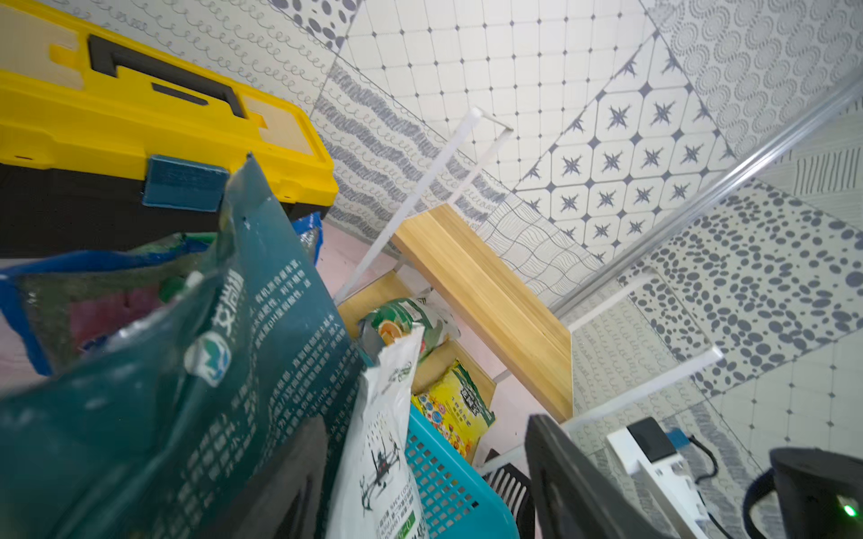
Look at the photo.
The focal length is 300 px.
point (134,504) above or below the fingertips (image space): Below
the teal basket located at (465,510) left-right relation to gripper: Right
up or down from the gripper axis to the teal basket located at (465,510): Down
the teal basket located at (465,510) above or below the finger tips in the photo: Below
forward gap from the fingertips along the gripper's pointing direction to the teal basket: 125 millimetres
